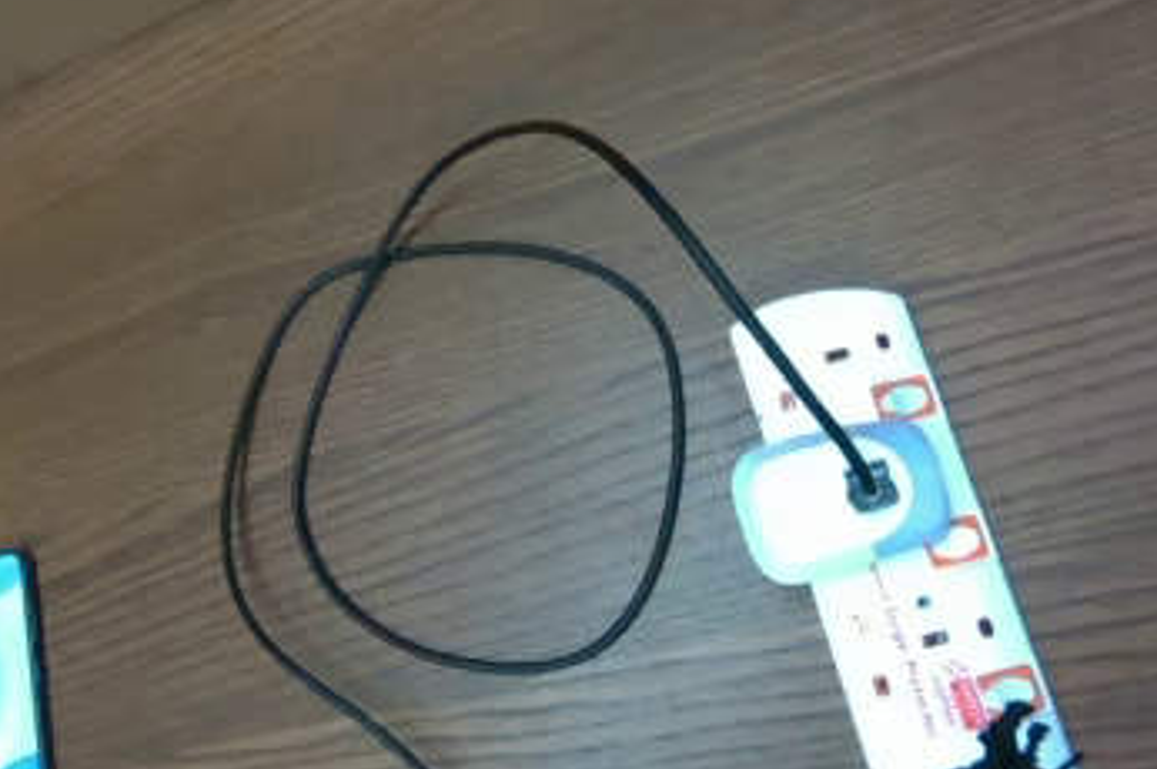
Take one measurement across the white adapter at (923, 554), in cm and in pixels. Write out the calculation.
True size ≈ 6.4 cm
Opposite edges: (816, 594), (988, 530)
Size in pixels = √((988 − 816)² + (594 − 530)²) = 184 px
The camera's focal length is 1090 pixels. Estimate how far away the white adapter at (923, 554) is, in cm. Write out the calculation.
Depth = focal length × true size ÷ size in pixels = 1090 × 6.4 ÷ 184 = 37.9 cm
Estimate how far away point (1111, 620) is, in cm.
38.6
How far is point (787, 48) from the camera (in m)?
0.46
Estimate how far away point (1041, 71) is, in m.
0.43
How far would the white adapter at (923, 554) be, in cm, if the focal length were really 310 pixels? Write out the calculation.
Depth = focal length × true size ÷ size in pixels = 310 × 6.4 ÷ 184 = 10.8 cm
